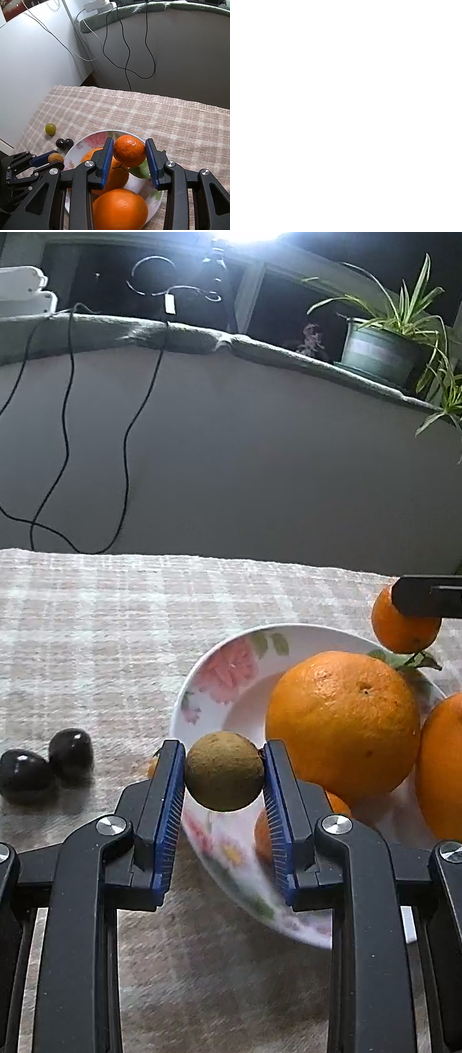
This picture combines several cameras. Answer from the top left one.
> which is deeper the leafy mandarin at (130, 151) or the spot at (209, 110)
I think the spot at (209, 110).
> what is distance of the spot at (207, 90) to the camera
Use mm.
Around 424mm.
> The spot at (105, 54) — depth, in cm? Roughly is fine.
Around 53cm.
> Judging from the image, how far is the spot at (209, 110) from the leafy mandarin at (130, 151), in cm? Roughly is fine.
Close to 20cm.
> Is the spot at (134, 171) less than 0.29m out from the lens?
yes
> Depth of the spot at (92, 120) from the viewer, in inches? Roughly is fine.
Looks like 11in.
